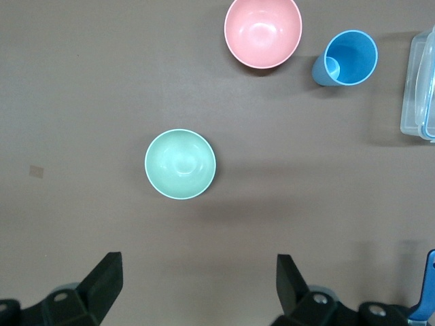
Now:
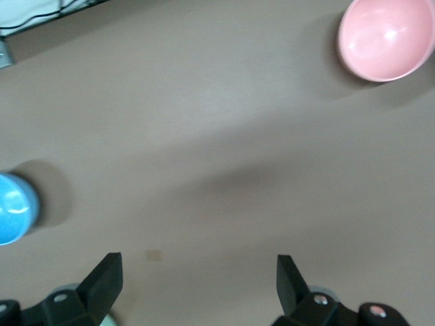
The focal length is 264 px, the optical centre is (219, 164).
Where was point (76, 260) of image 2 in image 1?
out of view
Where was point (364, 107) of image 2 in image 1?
[245, 91]
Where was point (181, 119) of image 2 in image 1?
[88, 56]
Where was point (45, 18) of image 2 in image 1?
out of view
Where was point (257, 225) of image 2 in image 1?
[132, 169]
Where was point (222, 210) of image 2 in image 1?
[105, 147]
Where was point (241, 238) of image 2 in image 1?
[116, 176]
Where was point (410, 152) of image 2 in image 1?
[275, 141]
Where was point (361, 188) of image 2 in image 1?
[228, 161]
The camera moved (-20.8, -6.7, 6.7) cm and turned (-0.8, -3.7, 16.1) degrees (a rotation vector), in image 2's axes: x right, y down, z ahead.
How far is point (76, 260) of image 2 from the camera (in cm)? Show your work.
Match in image 1: out of view, so can't triangulate
Depth by eye ~ 52.2 cm
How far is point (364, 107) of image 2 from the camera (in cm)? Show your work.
Match in image 1: (245, 91)
Lens distortion: small
Without the rotation = (245, 91) rotated by (0.8, 3.7, -16.1) degrees = (240, 80)
Parallax in x = 240 - 364 = -124 px
Pixels from centre = 240 - 219 = 21 px
Depth = (focal length * move right - pixels from centre * move ahead) / parallax = (264 * (-20.8) - 21 * 6.7) / (-124) = (-5491.2 - 140.7) / (-124) = -5631.9 / (-124) = 45.4 cm
